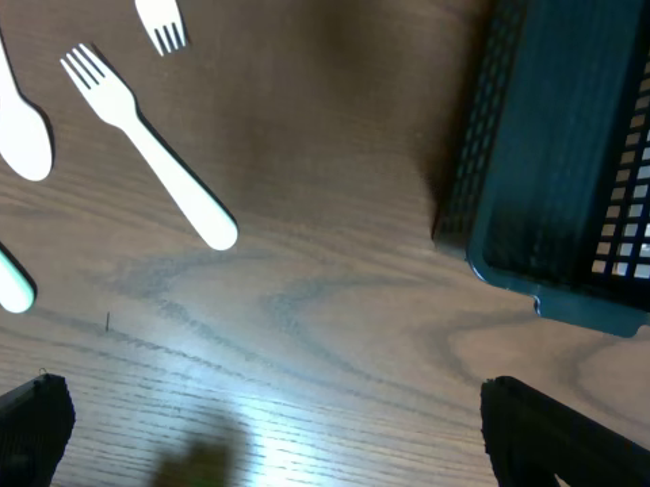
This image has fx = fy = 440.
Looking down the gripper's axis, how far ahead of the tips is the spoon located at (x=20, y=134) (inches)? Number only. 8.6
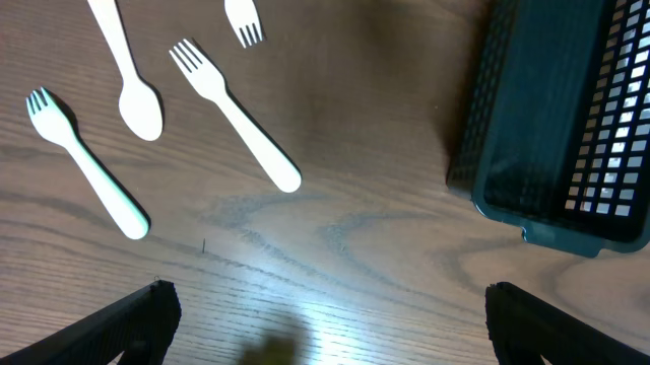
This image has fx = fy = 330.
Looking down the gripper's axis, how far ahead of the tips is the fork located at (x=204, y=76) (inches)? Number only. 9.1
